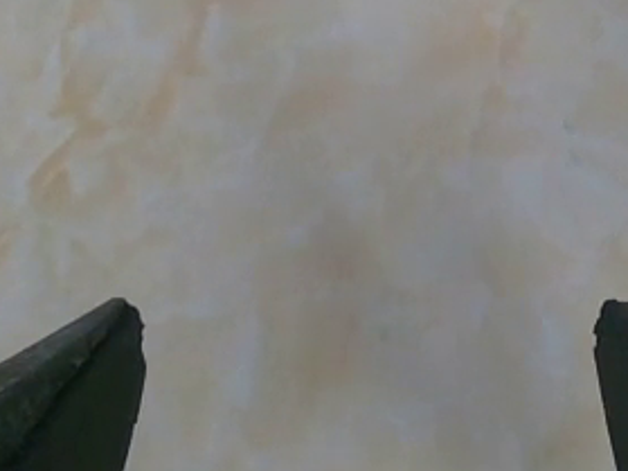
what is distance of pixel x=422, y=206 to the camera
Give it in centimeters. Roughly 23.8 cm from the viewpoint.
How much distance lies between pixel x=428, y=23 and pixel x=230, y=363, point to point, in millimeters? About 109 mm, straight-line.
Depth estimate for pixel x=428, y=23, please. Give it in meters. 0.244 m or so.
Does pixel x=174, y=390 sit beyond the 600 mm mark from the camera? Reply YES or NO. NO
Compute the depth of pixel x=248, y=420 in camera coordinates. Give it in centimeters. 24.3 cm, roughly.
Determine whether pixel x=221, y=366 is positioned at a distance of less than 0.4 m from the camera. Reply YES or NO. YES
